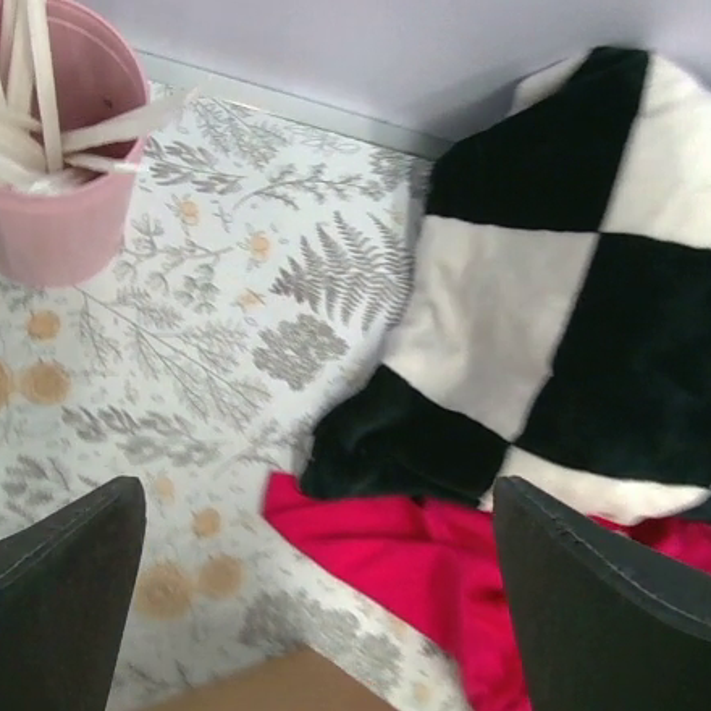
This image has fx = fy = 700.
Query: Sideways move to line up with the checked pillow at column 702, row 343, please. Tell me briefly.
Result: Probably 9.4 in to the right.
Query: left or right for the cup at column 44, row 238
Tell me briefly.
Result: From what I can see, left.
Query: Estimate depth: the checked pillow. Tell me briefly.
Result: Somewhere near 17.3 in.
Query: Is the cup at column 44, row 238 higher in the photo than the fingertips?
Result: Yes.
